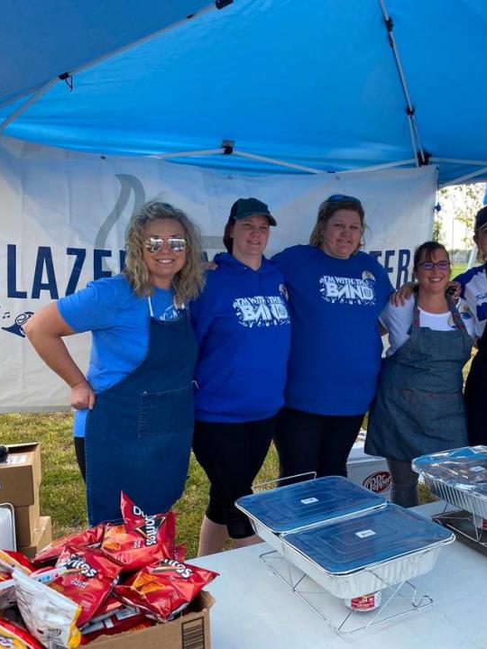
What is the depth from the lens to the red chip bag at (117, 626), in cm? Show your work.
Edge pixels: (82, 640), (153, 619)
True span parallel to the image plane ≈ 12.1 cm
Span in pixels = sqrt((153 - 82)^2 + (640 - 619)^2) = 74 px
Focal length ≈ 580 px
Depth = focal length * true span / span in pixels = 580 * 12.1 / 74 = 94.8 cm
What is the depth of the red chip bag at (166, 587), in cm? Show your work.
Edge pixels: (115, 592), (217, 574)
True span parallel to the image plane ≈ 17.8 cm
Span in pixels = sqrt((217 - 115)^2 + (592 - 574)^2) = 104 px
Depth = focal length * true span / span in pixels = 580 * 17.8 / 104 = 99.3 cm
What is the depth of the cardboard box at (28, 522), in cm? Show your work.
Edge pixels: (26, 505), (29, 545)
True span parallel to the image plane ≈ 16.7 cm
Span in pixels = sqrt((29 - 26)^2 + (545 - 505)^2) = 40 px
Depth = focal length * true span / span in pixels = 580 * 16.7 / 40 = 242.2 cm
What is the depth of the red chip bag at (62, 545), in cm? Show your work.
Edge pixels: (32, 559), (104, 535)
True span parallel to the image plane ≈ 14.5 cm
Span in pixels = sqrt((104 - 32)^2 + (559 - 535)^2) = 76 px
Depth = focal length * true span / span in pixels = 580 * 14.5 / 76 = 110.7 cm
